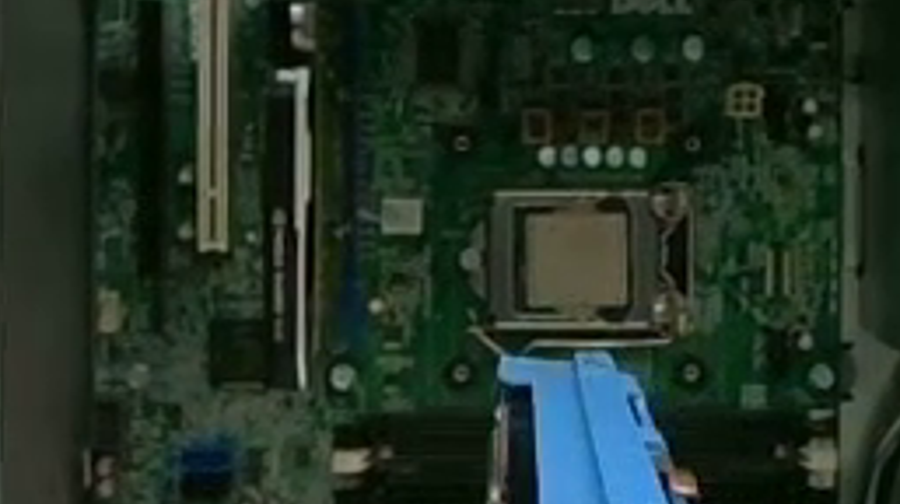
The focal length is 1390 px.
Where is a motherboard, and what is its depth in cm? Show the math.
Position in the image: (411, 145)
Endpoints: (99, 227), (842, 227)
Apparent size = 842 − 99 = 743 px
True size ≈ 24.3 cm
Distance from the camera = focal length × true size ÷ apparent size = 1390 × 24.3 ÷ 743 = 45.5 cm
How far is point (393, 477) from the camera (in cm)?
44.3
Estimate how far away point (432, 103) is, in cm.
45.3
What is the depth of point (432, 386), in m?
0.452
